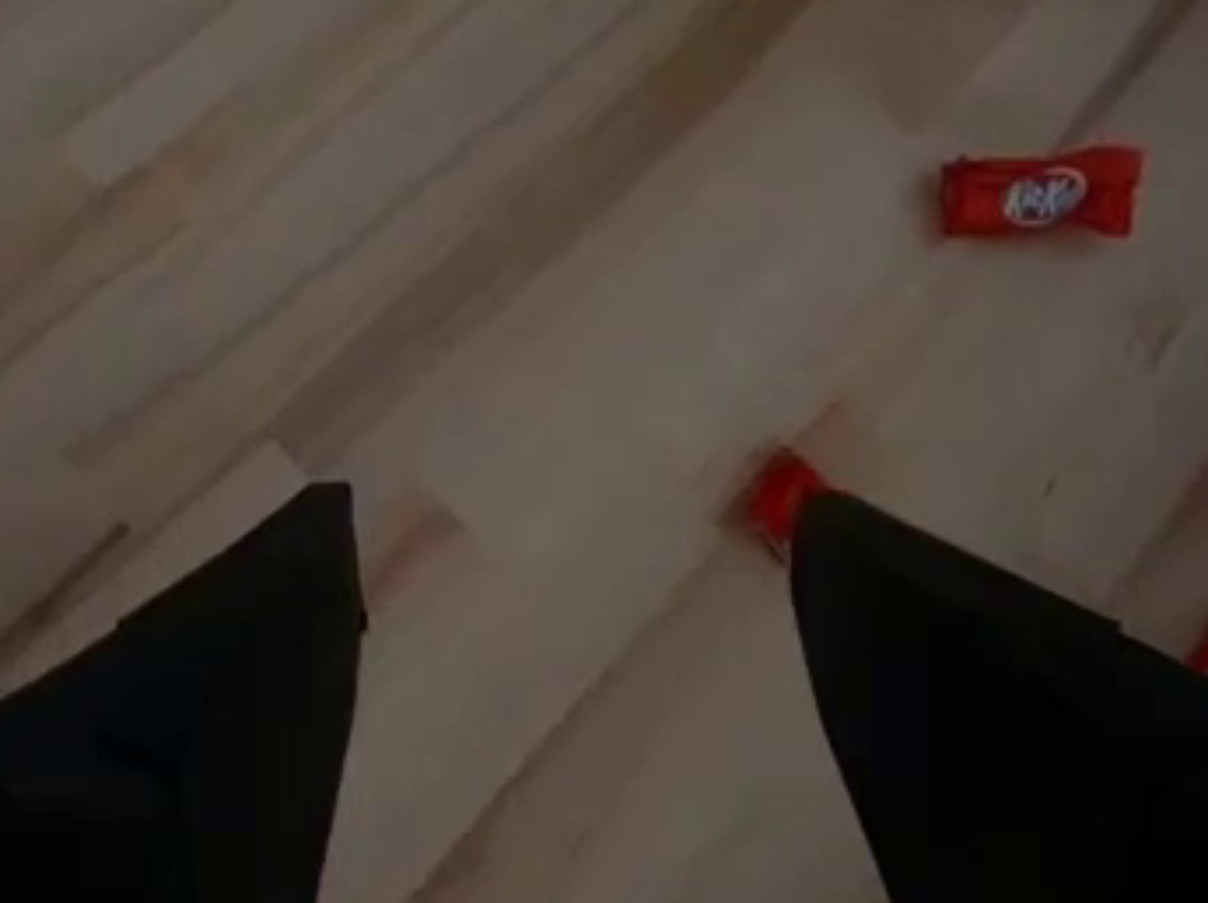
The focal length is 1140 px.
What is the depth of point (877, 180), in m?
0.45
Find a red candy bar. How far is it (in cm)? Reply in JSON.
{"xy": [1006, 197], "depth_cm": 44.5}
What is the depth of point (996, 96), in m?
0.47
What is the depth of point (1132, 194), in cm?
44.7
